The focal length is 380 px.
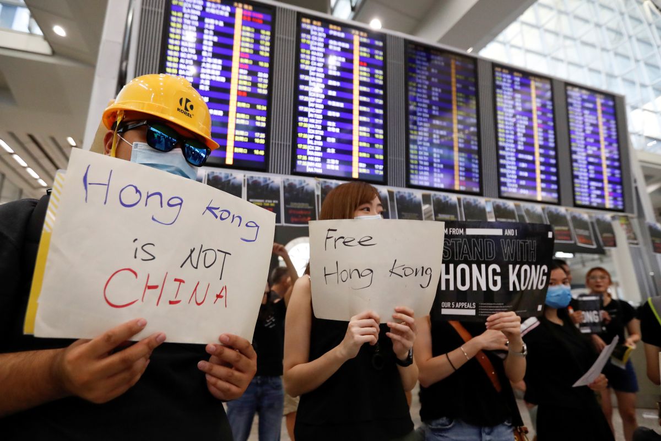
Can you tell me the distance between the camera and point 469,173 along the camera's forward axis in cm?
368

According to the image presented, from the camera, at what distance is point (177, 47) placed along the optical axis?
283cm

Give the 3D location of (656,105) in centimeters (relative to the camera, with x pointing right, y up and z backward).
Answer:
(975, 343, -1133)

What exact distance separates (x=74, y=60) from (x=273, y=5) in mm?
4862

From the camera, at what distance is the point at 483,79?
3973 mm

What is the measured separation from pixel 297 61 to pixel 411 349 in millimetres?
2669

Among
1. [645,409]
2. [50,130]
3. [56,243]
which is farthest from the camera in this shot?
[50,130]

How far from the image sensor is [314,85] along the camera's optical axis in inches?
127

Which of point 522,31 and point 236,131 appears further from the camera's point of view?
point 522,31

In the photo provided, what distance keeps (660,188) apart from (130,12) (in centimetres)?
1400

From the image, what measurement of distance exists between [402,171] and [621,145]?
321 centimetres

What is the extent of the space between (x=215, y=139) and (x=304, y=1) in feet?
11.3

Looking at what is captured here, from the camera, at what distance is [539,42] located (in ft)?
32.3

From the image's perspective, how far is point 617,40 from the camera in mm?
11117

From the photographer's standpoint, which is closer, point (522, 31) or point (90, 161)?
point (90, 161)

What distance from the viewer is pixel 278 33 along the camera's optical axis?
318 cm

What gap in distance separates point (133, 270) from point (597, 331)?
3578 millimetres

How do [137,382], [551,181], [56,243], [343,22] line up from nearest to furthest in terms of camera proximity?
[56,243]
[137,382]
[343,22]
[551,181]

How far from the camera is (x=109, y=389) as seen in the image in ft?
2.03

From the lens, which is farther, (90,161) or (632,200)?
(632,200)

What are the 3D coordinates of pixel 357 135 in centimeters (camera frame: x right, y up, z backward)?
(23, 73, -327)

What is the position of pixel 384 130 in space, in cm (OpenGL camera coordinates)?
(49, 80, -340)

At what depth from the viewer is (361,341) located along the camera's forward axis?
1065 mm
